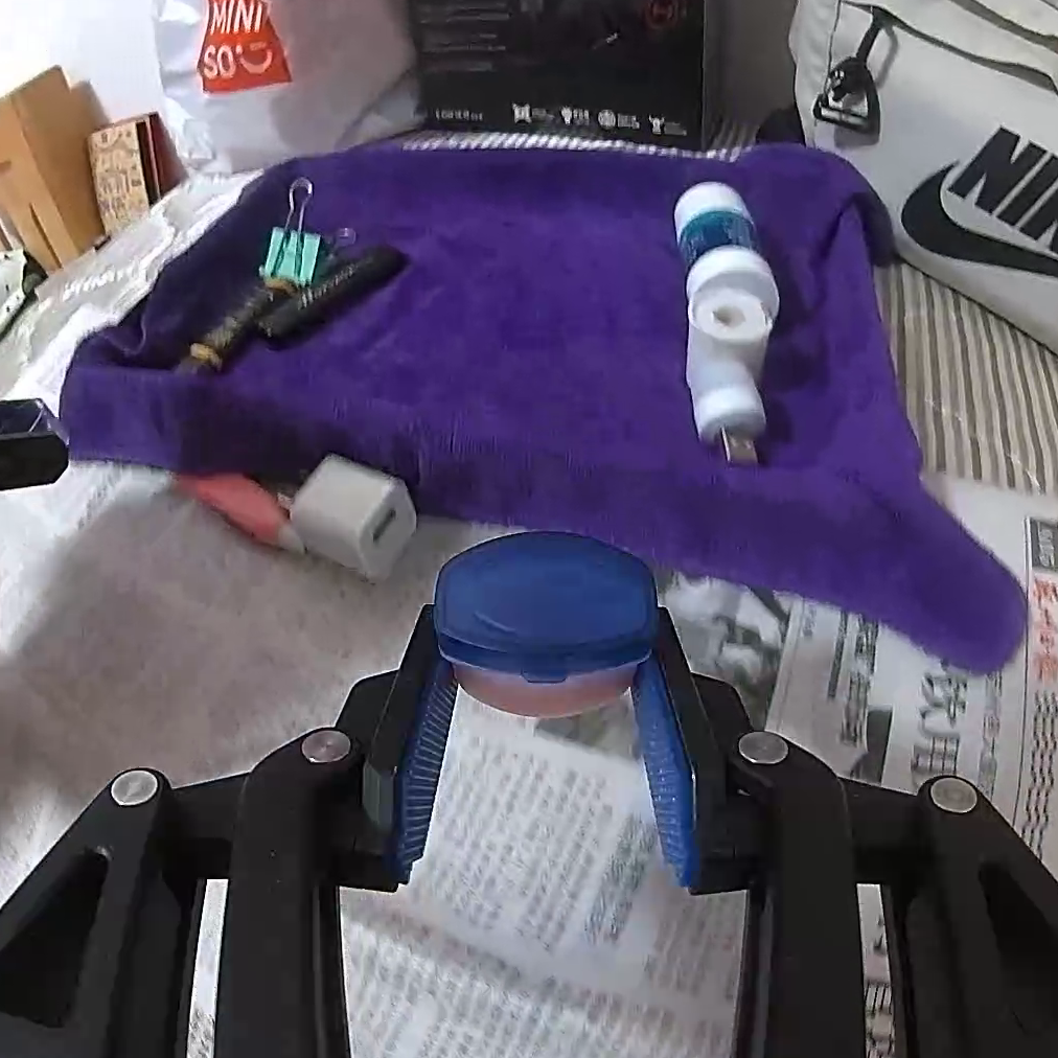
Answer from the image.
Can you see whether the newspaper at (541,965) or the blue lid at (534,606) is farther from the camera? The newspaper
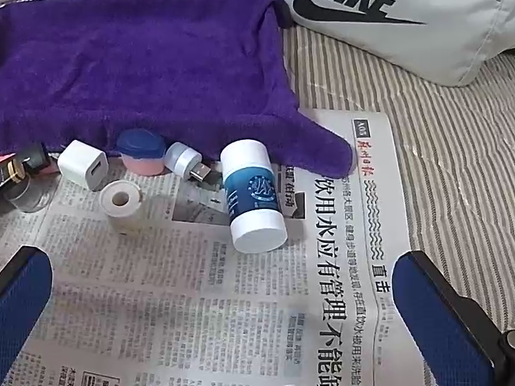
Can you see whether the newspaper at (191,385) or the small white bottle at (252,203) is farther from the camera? The small white bottle
